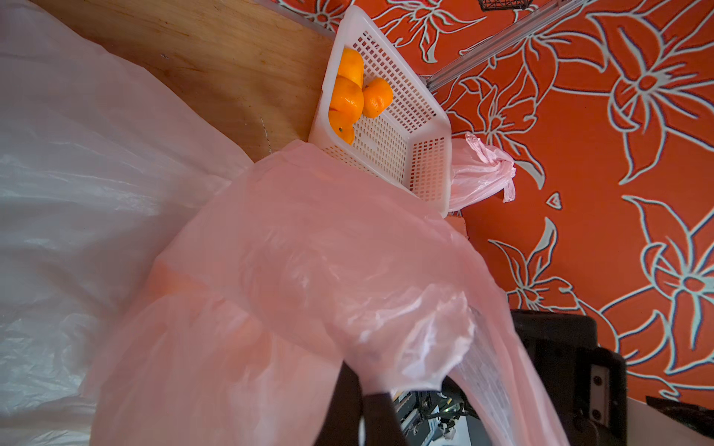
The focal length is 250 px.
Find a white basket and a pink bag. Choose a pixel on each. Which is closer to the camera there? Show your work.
White basket: pixel (400, 147), depth: about 63.8 cm
Pink bag: pixel (482, 166), depth: about 57.1 cm
Comparison: 57.1 < 63.8
Closer to the camera: pink bag
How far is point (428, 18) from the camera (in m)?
0.60
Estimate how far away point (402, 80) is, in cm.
53.8
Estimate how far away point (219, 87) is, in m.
0.35
